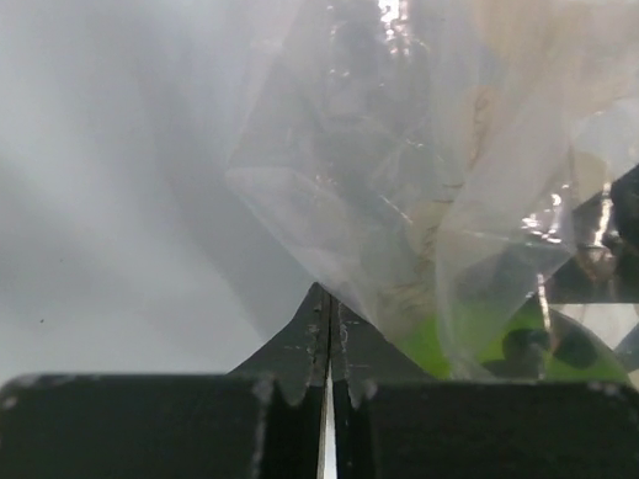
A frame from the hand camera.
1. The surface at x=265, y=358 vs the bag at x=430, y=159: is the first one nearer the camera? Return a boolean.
true
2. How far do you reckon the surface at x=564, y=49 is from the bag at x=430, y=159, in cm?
7.5 cm
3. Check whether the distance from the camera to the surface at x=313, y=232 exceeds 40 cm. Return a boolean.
false
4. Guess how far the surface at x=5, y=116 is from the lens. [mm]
120 mm
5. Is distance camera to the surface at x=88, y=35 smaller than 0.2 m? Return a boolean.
true
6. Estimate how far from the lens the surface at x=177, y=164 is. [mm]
137 mm
